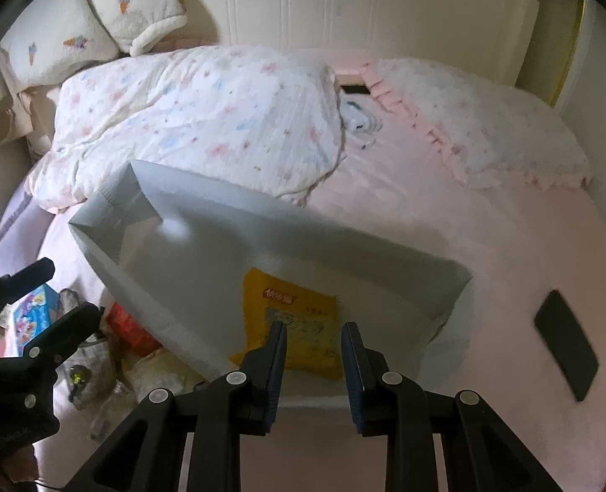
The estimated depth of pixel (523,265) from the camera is 26.5 cm.
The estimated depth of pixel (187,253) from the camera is 27.5 cm.
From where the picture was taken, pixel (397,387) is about 6.7 cm away.
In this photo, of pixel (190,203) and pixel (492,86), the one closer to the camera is pixel (190,203).
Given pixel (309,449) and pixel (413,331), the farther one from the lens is pixel (413,331).
